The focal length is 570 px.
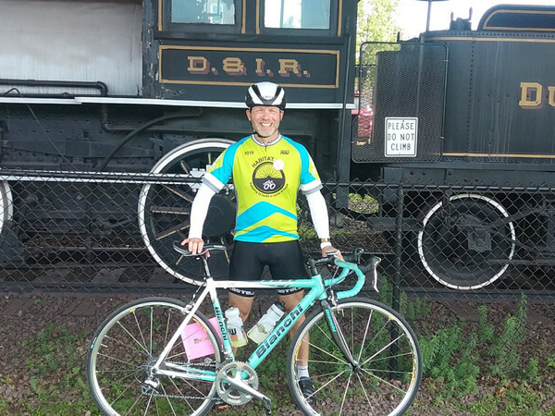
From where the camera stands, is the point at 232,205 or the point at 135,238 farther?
the point at 135,238

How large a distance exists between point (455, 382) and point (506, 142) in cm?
201

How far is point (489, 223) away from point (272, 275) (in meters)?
2.30

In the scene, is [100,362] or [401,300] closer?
[100,362]

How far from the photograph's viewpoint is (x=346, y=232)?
19.4 ft

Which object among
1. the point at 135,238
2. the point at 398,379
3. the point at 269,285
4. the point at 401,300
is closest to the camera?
the point at 269,285

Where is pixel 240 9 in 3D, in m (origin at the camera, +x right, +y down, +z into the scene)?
(-0.26, -1.38, 3.94)

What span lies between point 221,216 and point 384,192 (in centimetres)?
122

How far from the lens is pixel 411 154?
4.21 metres

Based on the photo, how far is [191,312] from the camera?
2514 mm

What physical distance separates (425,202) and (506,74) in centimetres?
110

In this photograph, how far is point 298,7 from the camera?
401 cm

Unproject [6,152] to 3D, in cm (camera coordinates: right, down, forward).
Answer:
(-214, -44, 438)

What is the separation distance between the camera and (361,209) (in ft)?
16.6

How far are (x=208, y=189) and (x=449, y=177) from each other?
2.34 m

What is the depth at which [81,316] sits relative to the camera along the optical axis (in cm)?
381

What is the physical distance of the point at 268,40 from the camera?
13.0 ft

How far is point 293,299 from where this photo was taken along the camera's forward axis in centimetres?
275

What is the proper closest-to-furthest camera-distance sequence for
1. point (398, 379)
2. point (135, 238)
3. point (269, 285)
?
point (269, 285)
point (398, 379)
point (135, 238)

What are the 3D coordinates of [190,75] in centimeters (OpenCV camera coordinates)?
(-62, -94, 398)

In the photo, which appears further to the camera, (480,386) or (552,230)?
(552,230)

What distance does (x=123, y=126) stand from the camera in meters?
4.29

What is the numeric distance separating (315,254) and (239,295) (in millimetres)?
1999
